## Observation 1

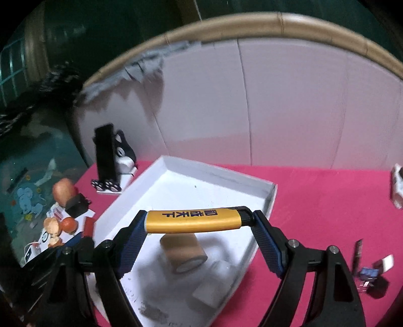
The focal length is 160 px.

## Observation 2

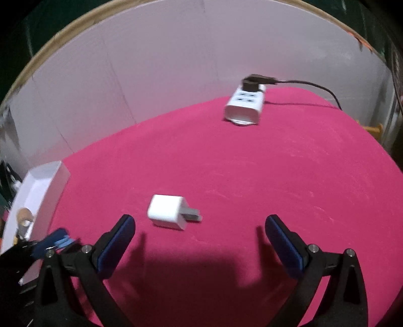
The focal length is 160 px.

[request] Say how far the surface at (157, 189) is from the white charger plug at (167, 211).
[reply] Estimated: 6 cm.
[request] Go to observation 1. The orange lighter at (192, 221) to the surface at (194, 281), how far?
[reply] ~14 cm
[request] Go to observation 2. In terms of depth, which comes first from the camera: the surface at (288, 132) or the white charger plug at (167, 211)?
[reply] The white charger plug at (167, 211) is the nearer one.
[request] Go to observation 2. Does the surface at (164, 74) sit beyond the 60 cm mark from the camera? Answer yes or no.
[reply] No
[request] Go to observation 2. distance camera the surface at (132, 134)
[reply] That's 28 cm.
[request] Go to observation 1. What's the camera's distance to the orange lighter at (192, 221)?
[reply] Maybe 10 cm.
